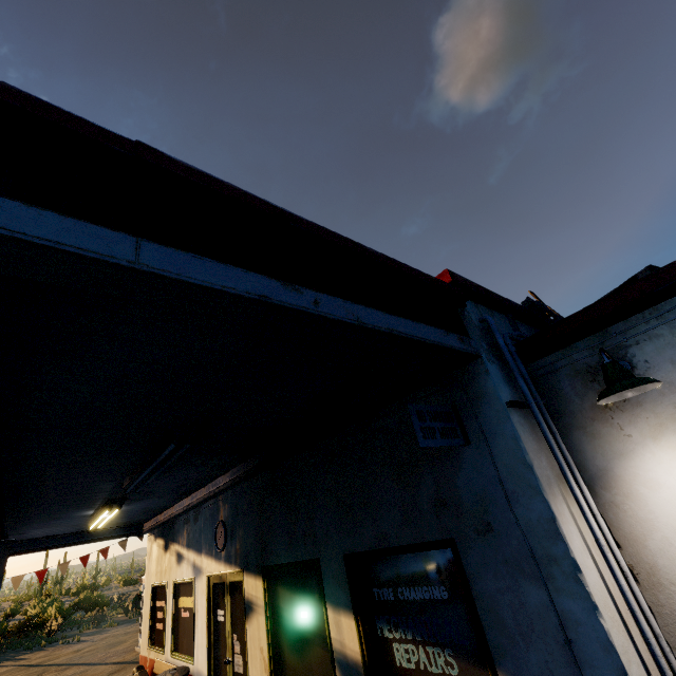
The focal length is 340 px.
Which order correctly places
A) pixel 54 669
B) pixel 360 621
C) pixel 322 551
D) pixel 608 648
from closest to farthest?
pixel 608 648, pixel 360 621, pixel 322 551, pixel 54 669

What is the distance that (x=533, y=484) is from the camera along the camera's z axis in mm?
2805

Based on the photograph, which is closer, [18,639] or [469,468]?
[469,468]

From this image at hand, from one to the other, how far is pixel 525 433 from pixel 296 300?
8.04 feet

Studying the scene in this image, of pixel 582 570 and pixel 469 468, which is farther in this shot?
pixel 469 468

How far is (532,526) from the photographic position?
2760mm

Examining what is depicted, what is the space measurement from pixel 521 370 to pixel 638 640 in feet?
7.13

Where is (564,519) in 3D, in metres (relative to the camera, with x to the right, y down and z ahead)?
(1.82, 1.46, 2.72)

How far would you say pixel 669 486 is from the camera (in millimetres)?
2824

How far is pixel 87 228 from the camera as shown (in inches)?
57.8

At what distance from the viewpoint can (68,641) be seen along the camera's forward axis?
19.8 m

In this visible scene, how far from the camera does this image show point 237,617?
6367 millimetres

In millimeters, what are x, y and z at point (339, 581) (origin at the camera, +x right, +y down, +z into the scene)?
(20, 3123, 4336)

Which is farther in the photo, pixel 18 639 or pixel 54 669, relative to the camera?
pixel 18 639

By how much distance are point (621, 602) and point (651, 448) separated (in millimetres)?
1254

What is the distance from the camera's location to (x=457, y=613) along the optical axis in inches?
125

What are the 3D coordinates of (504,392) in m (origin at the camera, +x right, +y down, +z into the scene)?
(1.59, 0.52, 3.23)

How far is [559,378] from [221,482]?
6607mm

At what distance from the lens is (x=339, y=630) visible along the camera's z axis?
13.8 ft

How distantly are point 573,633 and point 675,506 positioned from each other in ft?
4.43

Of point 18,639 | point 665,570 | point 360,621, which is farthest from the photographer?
point 18,639

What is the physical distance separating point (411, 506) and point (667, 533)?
2.13 meters

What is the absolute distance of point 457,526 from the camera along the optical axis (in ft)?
10.7
